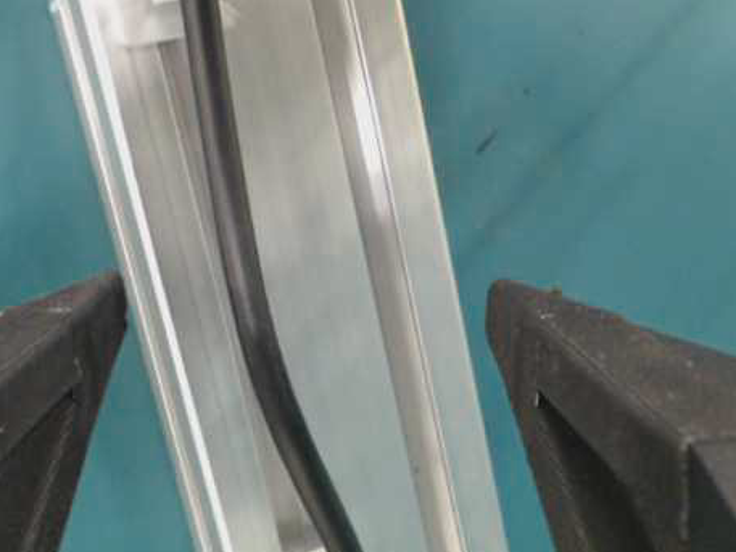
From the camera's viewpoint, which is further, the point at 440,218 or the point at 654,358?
the point at 440,218

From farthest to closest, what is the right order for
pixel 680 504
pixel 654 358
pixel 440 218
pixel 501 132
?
pixel 501 132 > pixel 440 218 > pixel 654 358 > pixel 680 504

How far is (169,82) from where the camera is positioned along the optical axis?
0.598 feet

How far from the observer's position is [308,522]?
0.670 ft

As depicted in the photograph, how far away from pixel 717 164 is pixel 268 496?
15.1cm

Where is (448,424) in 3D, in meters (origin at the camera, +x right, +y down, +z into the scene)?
(0.017, 0.031, 0.217)

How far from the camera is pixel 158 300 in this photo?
7.33 inches

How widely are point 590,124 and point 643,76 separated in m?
0.020

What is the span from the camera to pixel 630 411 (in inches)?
3.89

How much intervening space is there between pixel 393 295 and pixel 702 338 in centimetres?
11.0

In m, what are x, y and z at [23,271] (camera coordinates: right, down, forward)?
(-0.067, -0.001, 0.201)

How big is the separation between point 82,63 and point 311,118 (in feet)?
0.142

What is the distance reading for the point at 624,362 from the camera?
4.33 inches

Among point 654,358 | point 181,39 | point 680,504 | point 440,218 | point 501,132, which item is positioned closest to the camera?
point 680,504

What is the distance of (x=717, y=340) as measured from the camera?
0.281 meters

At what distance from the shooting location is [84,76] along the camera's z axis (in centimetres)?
19.0

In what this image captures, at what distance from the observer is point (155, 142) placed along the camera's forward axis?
0.182 metres

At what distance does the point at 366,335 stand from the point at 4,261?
72 mm

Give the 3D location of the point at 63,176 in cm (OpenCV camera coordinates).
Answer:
(-6.0, -2.0, 20.4)

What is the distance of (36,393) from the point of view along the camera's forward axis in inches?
4.39

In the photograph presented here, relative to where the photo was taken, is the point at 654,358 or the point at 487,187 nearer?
the point at 654,358

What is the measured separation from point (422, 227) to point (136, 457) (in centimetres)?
7.6

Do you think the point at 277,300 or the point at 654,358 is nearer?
the point at 654,358
